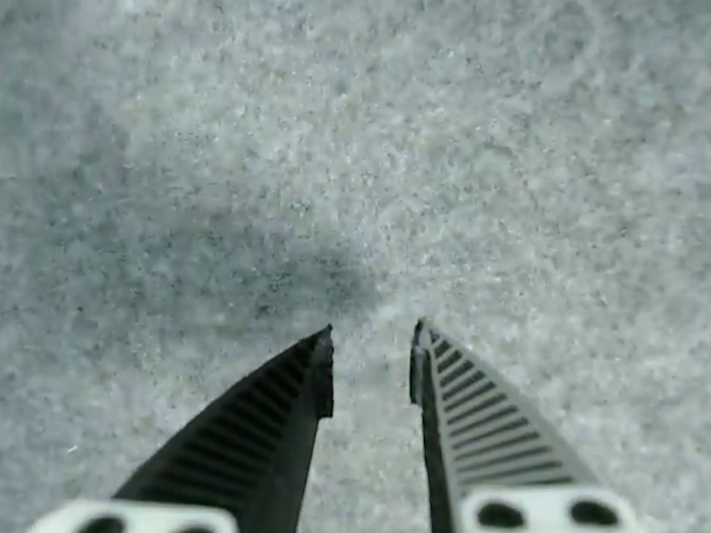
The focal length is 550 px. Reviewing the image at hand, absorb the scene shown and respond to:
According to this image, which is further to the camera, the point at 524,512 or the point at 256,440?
the point at 256,440

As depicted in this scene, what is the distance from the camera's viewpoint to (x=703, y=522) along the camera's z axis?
142mm

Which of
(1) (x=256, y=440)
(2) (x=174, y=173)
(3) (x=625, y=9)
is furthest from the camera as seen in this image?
(2) (x=174, y=173)

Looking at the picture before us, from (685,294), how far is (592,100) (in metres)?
0.052

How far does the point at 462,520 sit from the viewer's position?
0.243ft

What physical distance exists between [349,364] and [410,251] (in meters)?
0.035

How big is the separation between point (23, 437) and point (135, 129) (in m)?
0.097

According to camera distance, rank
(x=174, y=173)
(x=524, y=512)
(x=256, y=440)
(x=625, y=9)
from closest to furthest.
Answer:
(x=524, y=512) → (x=256, y=440) → (x=625, y=9) → (x=174, y=173)

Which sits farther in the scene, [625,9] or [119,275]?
[119,275]

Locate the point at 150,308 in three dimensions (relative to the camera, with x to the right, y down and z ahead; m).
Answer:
(-0.057, 0.012, 0.154)

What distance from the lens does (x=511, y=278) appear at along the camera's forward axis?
0.458ft

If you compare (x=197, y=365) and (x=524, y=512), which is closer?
(x=524, y=512)

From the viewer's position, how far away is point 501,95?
0.133 meters

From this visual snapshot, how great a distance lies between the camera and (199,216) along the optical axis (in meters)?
0.148

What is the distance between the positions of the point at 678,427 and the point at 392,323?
0.076 m

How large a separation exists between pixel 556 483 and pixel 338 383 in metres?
0.077

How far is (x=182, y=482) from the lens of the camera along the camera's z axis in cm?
8.4

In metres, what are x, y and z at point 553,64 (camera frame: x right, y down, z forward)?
(0.047, -0.048, 0.130)

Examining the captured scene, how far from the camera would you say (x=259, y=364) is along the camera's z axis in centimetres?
15.2

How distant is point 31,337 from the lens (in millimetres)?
160

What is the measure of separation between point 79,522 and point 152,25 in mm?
119

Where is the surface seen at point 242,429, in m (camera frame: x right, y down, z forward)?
(-0.020, 0.028, 0.097)

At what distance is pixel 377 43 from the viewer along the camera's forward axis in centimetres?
13.5
